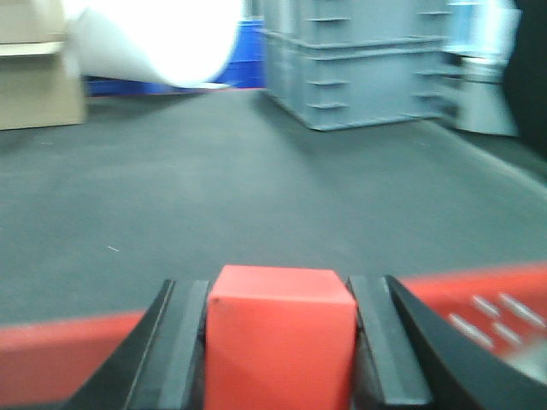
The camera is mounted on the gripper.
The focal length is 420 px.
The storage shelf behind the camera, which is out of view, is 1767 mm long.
I'd like to know the distance between the table at pixel 256,197 and the point at pixel 280,329. No need to be exact. -> 76 cm.
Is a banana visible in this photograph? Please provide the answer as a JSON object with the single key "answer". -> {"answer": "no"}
Compare the depth of the spot at 123,390 and the spot at 222,295; which is closer to the camera? -> The spot at 123,390.
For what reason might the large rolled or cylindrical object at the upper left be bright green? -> It is white, not green.
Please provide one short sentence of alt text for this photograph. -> A gripper holds a red object in front of a dark surface, with containers in the background.
Distance from camera to the spot at 105,299 minus distance to the point at pixel 280,329: what is it? No need to be exact. -> 49 cm.
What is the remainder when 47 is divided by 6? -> The remainder is 5.
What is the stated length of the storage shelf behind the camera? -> The storage shelf is stated to be 1767 mm long.
How far into the scene is the table at pixel 256,197, counting from the camera? No need to be exact. -> 85 cm.
